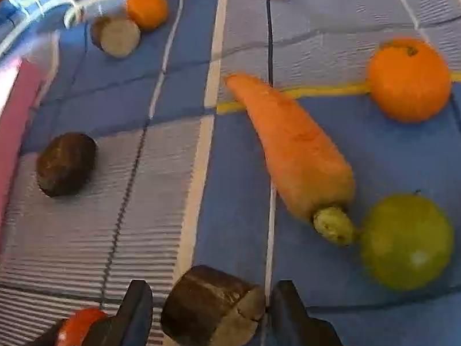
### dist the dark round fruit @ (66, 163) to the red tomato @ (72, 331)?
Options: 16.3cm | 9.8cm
9.8cm

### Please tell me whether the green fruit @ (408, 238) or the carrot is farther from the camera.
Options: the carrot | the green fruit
the carrot

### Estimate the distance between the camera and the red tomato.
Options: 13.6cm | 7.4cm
13.6cm

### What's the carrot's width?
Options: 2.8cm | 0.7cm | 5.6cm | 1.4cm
2.8cm

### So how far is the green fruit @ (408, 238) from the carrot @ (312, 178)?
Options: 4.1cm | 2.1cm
4.1cm

